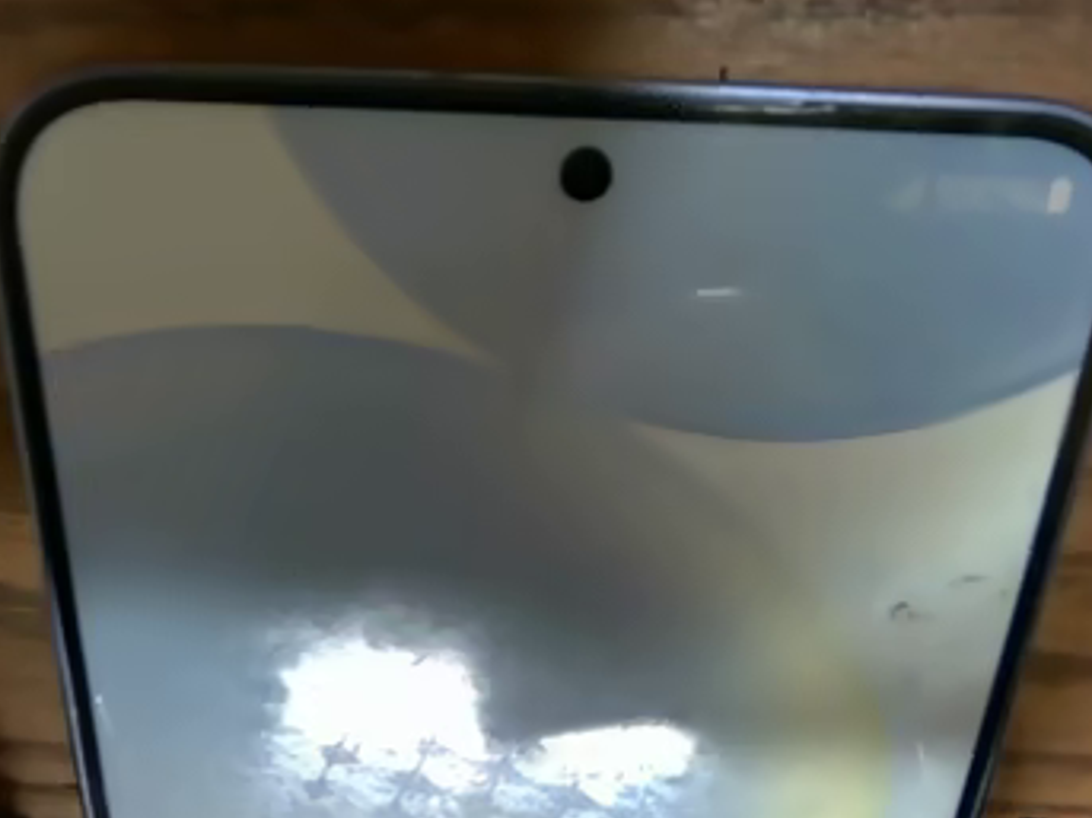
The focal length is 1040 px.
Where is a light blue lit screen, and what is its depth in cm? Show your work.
Pixel: (565, 580)
Edges: (49, 576), (1045, 576)
Span in pixels = 1045 - 49 = 996 px
Actual span ~ 8.3 cm
Depth = focal length * actual span / span in pixels = 1040 * 8.3 / 996 = 8.7 cm
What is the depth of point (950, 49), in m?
0.071
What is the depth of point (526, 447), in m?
0.080
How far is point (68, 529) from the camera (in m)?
0.081
